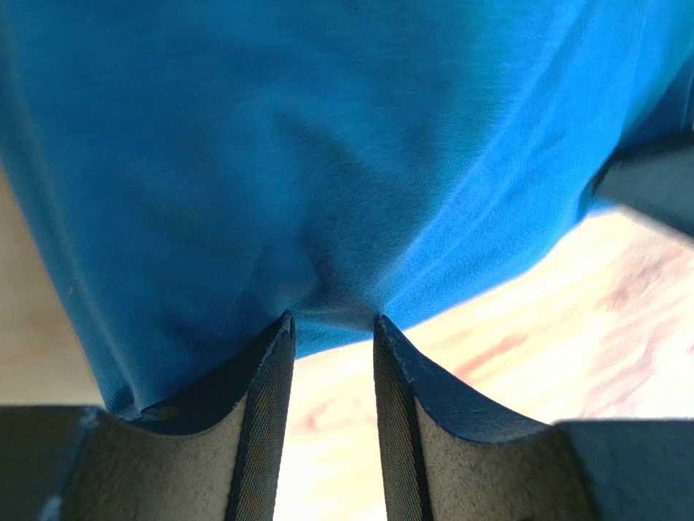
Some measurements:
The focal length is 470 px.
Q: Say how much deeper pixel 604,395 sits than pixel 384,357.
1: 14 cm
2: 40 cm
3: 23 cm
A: 3: 23 cm
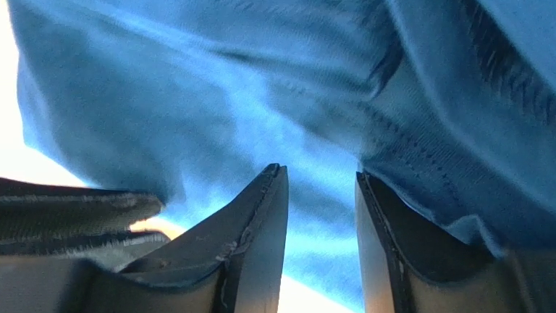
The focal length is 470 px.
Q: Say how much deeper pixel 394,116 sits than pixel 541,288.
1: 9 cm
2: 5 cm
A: 1: 9 cm
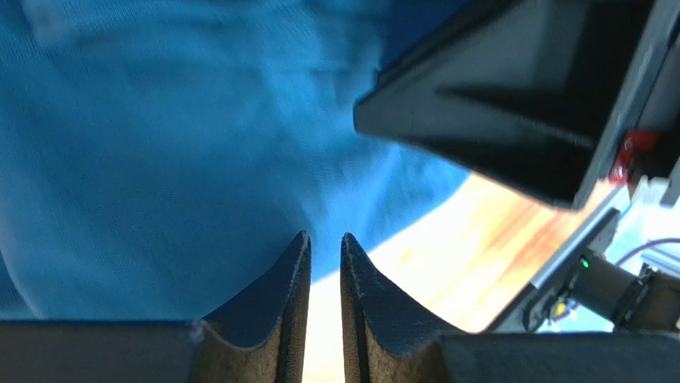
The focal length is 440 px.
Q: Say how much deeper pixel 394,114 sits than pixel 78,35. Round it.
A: 4 cm
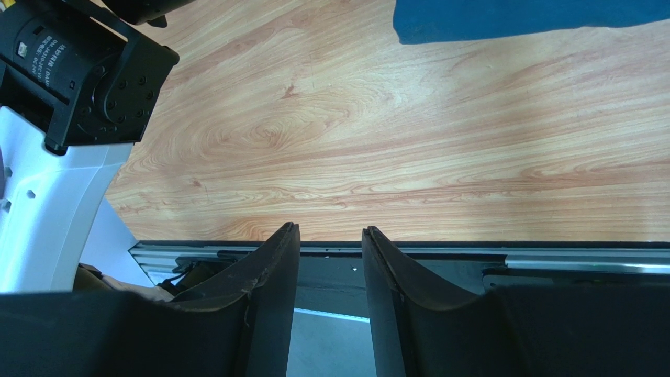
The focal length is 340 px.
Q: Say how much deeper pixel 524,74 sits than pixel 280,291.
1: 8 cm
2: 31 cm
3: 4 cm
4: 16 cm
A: 4: 16 cm
